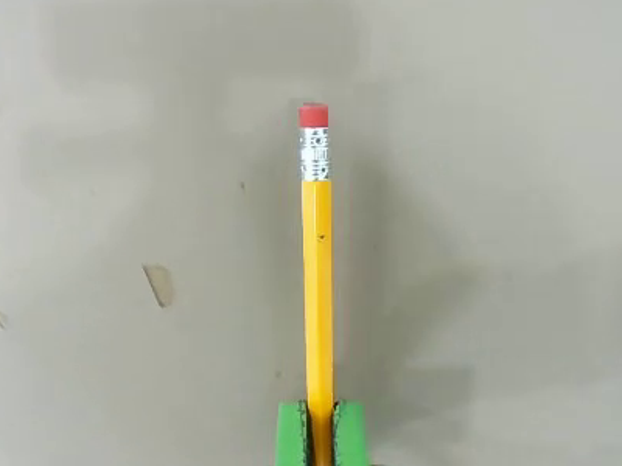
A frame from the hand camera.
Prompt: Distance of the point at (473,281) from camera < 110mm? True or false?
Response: False.

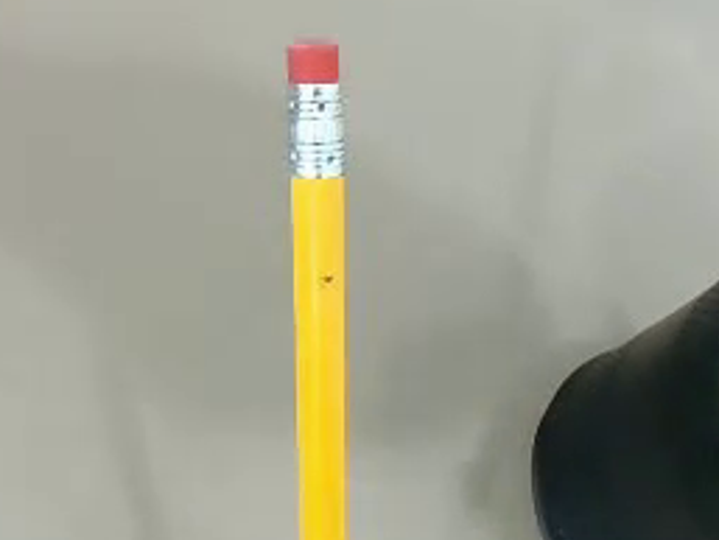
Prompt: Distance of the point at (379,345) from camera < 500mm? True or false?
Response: True.

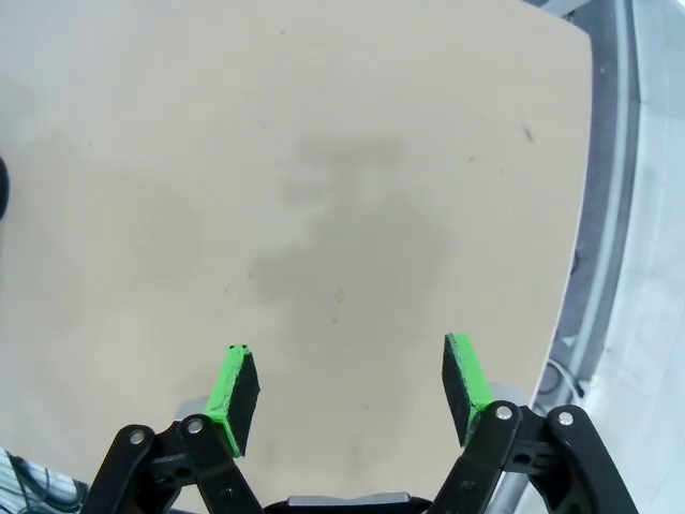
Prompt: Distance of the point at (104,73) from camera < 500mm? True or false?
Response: True.

